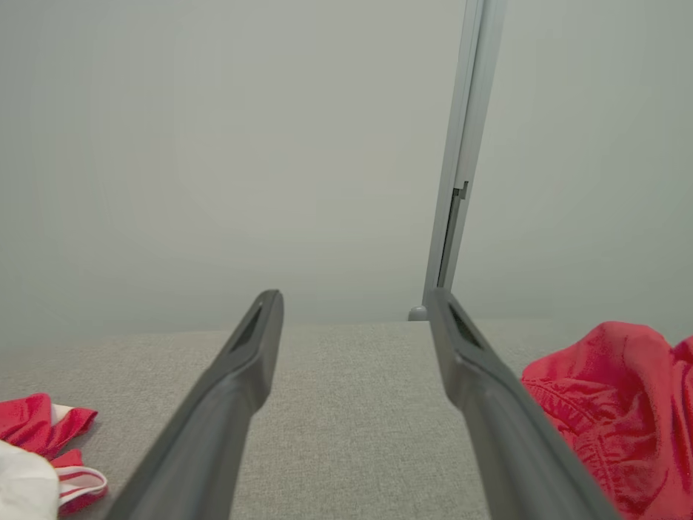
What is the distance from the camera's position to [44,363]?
36.8cm

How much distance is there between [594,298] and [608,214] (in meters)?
0.199

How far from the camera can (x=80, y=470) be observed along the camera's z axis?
217mm

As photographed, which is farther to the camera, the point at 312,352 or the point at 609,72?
the point at 609,72

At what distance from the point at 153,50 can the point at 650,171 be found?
902mm

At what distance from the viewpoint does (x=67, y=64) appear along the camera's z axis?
475 millimetres

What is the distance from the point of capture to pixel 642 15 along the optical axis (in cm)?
57.5

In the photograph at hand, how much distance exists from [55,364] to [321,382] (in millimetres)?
264

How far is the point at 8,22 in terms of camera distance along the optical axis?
443 millimetres

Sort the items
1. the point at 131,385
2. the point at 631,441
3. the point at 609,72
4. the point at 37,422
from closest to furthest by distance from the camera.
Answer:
the point at 631,441 → the point at 37,422 → the point at 131,385 → the point at 609,72

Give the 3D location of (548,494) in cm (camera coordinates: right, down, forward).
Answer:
(3.0, 3.5, 5.3)

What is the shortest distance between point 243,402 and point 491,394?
0.162ft

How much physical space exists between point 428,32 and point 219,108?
340 millimetres

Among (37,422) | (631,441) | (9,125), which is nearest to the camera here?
(631,441)

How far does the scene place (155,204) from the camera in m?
0.573

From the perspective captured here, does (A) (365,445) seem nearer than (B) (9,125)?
Yes

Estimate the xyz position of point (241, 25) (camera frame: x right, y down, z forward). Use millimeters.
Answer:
(-145, -325, 499)

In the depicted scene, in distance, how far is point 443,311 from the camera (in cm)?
9.3

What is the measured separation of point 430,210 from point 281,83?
12.96 inches

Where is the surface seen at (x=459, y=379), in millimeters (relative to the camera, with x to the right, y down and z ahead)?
(24, 26, 79)

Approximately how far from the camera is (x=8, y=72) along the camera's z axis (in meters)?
0.465

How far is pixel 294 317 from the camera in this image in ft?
2.271
